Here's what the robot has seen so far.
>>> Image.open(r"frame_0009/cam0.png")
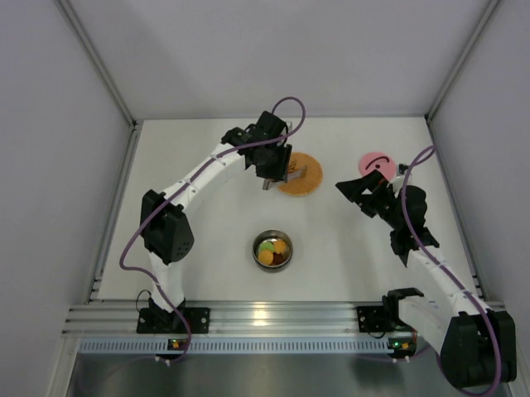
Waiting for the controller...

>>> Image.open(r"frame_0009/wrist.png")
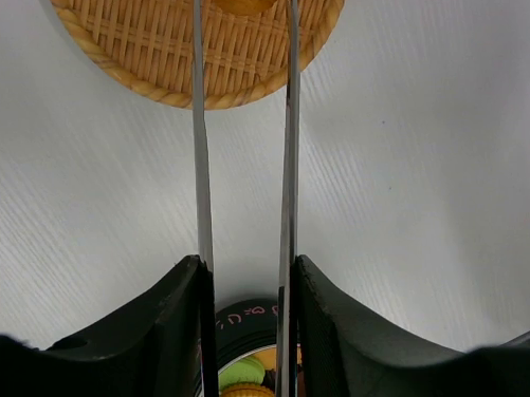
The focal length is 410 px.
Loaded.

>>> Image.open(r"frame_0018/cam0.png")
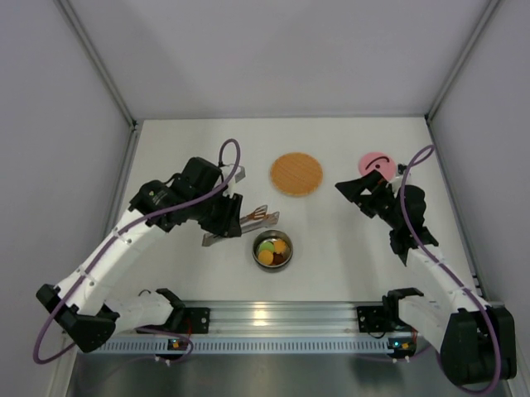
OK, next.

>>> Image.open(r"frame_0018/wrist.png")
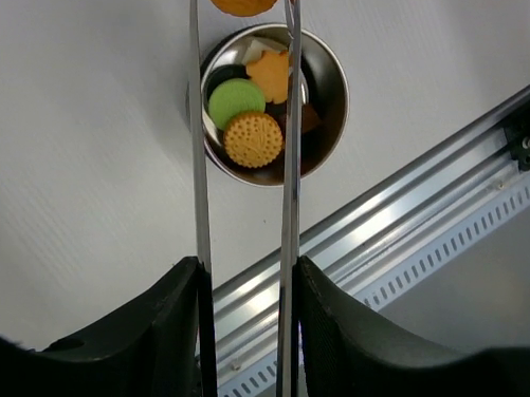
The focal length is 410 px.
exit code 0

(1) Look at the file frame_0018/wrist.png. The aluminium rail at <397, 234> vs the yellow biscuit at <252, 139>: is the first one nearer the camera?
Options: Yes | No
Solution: No
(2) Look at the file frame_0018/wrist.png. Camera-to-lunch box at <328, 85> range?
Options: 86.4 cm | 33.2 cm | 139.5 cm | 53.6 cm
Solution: 33.2 cm
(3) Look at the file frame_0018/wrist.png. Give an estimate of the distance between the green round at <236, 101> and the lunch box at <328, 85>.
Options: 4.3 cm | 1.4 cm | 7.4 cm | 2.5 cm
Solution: 7.4 cm
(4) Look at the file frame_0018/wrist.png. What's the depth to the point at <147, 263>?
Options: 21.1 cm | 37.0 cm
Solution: 37.0 cm
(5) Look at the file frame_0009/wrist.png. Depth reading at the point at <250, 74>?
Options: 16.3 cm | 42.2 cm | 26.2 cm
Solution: 26.2 cm
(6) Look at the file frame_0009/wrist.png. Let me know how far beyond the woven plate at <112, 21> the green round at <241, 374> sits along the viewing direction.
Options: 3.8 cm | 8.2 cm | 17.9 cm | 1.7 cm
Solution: 8.2 cm
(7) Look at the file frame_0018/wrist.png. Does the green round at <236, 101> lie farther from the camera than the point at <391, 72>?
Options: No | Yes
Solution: No
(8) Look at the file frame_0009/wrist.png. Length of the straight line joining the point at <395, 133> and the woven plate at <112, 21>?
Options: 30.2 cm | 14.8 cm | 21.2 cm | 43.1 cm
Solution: 21.2 cm
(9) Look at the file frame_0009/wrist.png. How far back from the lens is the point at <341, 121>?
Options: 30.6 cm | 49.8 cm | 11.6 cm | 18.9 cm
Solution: 30.6 cm
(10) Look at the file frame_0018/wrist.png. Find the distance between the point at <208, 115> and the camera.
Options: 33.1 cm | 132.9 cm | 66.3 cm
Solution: 33.1 cm
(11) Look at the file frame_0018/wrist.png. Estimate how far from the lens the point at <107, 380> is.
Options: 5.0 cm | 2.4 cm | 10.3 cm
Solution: 5.0 cm
